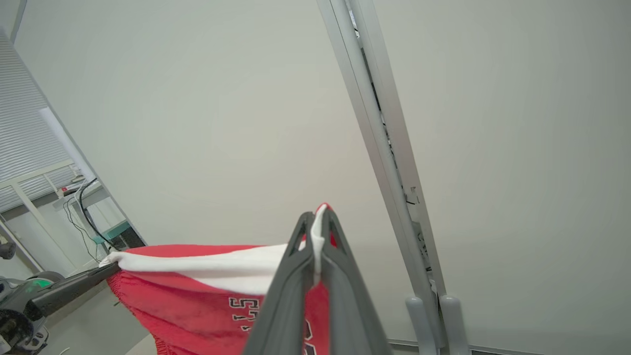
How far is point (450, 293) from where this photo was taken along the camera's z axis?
0.49 metres

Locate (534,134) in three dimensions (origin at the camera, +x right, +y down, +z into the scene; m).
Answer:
(0.306, -0.058, 0.325)

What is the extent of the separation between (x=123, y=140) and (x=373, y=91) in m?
0.73

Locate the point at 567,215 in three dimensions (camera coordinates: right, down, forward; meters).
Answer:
(0.382, 0.059, 0.346)

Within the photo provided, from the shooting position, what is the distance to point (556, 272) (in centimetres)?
38.6

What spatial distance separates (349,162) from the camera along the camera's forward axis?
1.514 feet

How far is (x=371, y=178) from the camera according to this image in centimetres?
45.7

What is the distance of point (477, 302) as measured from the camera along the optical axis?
47.4 cm

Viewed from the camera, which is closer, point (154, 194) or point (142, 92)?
point (142, 92)

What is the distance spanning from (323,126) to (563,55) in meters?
0.34

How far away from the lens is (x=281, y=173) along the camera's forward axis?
0.54 metres

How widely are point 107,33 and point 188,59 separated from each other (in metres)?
0.26

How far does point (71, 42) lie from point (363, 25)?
796mm

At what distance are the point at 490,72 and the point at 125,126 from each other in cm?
85.7

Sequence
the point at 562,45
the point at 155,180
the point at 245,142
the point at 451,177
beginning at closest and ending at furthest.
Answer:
the point at 562,45 < the point at 451,177 < the point at 245,142 < the point at 155,180

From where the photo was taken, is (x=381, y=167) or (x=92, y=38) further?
(x=92, y=38)

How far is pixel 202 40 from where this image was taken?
1.552 feet

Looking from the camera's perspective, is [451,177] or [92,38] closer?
[451,177]

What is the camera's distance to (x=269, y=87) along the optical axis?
1.509 feet

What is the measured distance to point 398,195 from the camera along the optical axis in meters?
0.45

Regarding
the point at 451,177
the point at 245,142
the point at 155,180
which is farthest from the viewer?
the point at 155,180

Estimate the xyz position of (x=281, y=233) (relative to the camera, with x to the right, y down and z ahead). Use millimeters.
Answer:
(-79, 145, 609)

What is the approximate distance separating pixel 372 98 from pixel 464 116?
13.9 centimetres
